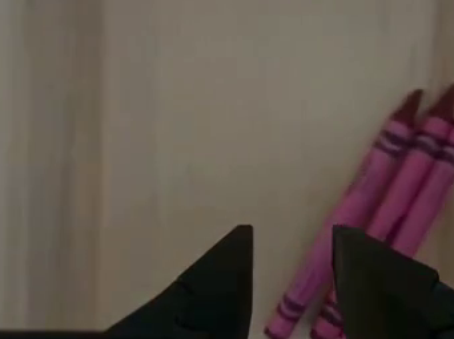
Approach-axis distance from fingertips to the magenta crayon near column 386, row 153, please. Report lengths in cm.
3.0 centimetres

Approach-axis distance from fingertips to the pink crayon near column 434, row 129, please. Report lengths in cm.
3.1 centimetres

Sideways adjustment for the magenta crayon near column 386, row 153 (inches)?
right 1.1 inches

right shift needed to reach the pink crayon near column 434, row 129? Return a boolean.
true

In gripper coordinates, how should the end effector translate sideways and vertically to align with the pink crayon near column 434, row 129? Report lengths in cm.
right 4.2 centimetres, up 2.3 centimetres

